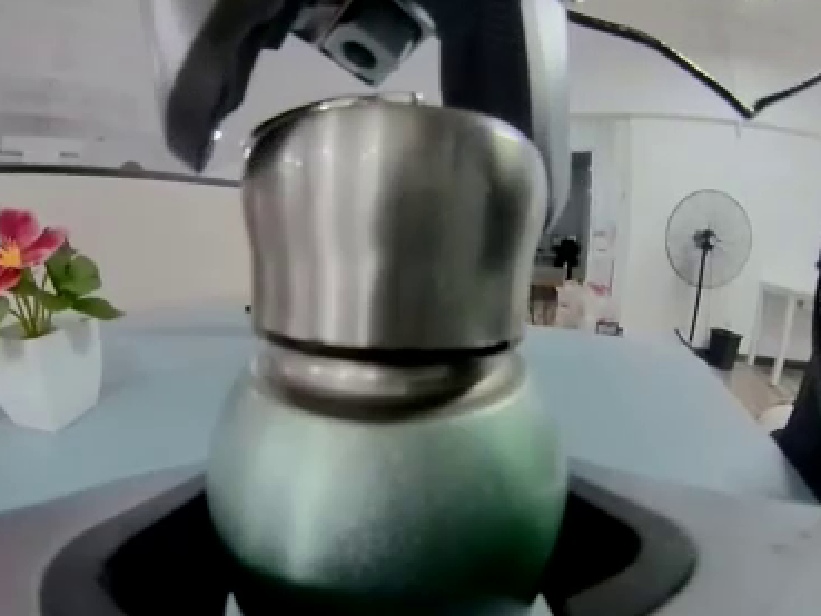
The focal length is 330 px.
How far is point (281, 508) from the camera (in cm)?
6.3
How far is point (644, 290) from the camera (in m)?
2.322
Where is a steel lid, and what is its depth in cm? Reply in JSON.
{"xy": [388, 236], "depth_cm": 6.1}
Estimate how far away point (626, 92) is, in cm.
217.7
